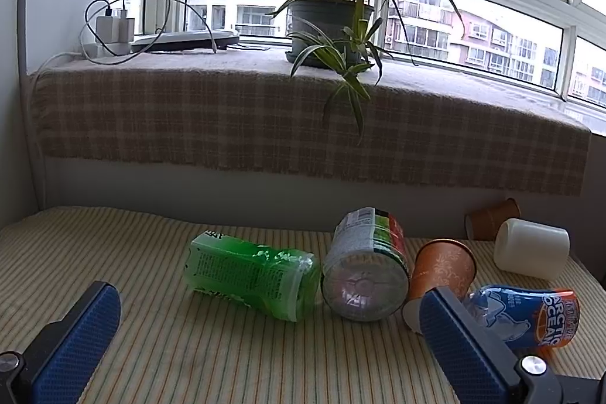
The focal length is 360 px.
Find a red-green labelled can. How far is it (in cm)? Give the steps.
Pixel: (366, 265)
Edge pixels: (322, 264), (408, 264)
Apparent span = 408 − 322 = 86 px
Real span ≈ 7.6 cm
Distance from the camera = focal length × real span / apparent span = 360 × 7.6 / 86 = 31.8 cm
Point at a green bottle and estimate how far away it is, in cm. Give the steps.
Pixel: (252, 274)
Edge pixels: (185, 259), (316, 291)
Apparent span = √((316 − 185)² + (291 − 259)²) = 135 px
Real span ≈ 12.4 cm
Distance from the camera = focal length × real span / apparent span = 360 × 12.4 / 135 = 33.1 cm
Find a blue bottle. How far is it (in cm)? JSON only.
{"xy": [524, 318], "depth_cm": 24.8}
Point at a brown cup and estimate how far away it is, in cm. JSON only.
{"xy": [489, 217], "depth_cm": 47.4}
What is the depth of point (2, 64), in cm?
38.2
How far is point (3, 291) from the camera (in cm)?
29.0
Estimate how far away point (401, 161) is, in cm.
47.0
